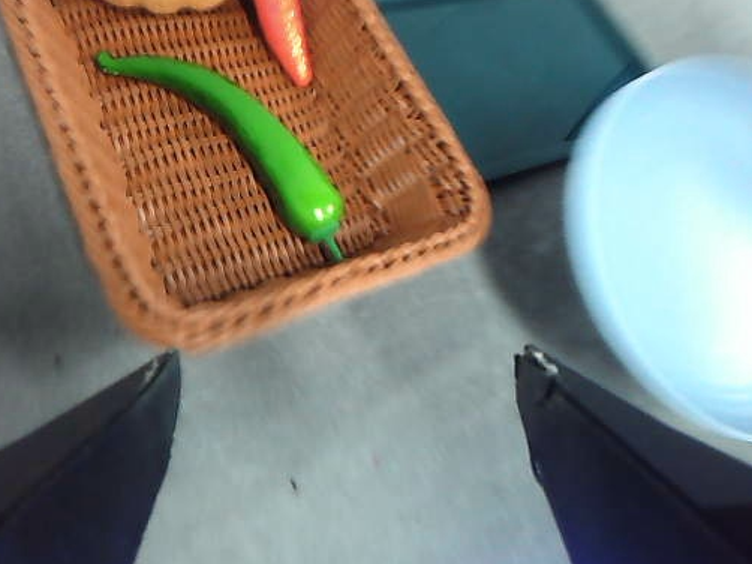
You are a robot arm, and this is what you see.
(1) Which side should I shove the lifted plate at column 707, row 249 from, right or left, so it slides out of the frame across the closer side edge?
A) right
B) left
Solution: B
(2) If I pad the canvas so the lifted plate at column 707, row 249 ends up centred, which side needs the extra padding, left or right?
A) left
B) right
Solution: B
